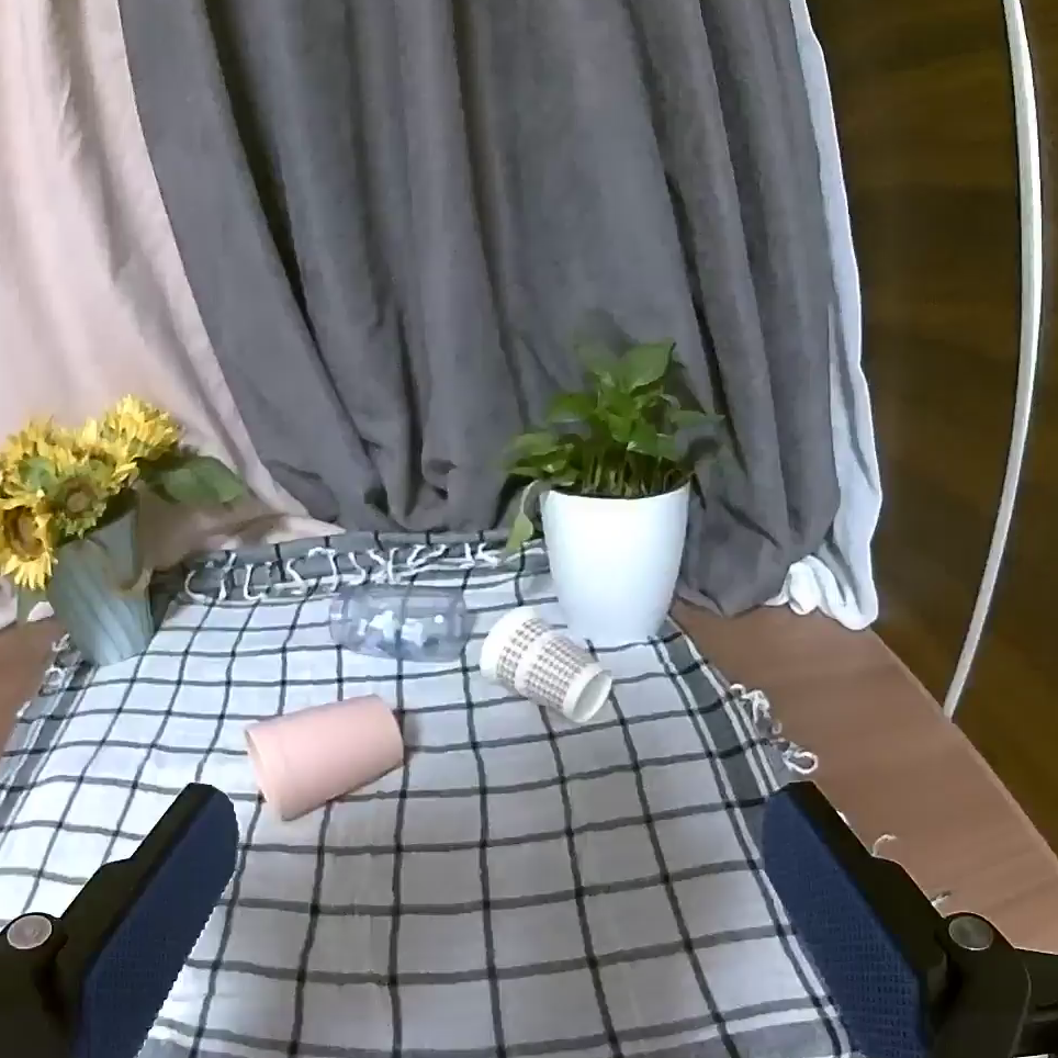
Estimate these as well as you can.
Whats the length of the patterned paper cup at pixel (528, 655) Approximately 112 mm.
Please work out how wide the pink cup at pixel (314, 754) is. Approximately 65 mm.
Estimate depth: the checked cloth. Approximately 355 mm.
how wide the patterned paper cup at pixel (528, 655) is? Approximately 59 mm.
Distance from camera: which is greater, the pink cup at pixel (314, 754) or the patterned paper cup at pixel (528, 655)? The patterned paper cup.
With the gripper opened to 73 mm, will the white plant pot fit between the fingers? No.
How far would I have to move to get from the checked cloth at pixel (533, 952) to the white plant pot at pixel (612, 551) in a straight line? Approximately 338 mm.
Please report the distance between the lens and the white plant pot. Approximately 574 mm.
